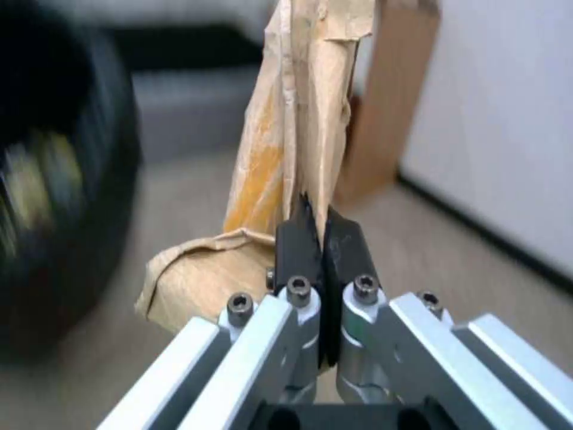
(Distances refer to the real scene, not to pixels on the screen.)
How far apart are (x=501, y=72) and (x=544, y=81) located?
0.093 m

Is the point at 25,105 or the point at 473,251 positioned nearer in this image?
the point at 25,105

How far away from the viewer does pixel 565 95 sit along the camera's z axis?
696 millimetres

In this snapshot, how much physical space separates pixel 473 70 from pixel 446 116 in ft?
0.376

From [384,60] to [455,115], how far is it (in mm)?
312

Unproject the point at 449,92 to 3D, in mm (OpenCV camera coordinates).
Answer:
(492, -280, 873)

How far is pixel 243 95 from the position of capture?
93.9cm

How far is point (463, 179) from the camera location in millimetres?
886

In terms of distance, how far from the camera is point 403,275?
2.343 ft

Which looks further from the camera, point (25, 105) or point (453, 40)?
point (453, 40)

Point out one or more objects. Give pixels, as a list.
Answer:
- paper (298, 120)

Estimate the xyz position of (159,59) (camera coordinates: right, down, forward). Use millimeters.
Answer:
(-334, -308, 757)

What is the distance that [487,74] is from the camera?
0.797 m

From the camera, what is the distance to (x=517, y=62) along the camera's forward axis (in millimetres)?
747

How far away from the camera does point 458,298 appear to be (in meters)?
0.690

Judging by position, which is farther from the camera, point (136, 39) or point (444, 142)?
point (444, 142)

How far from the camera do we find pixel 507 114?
2.561 feet

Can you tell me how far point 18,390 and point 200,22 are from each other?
71.7cm
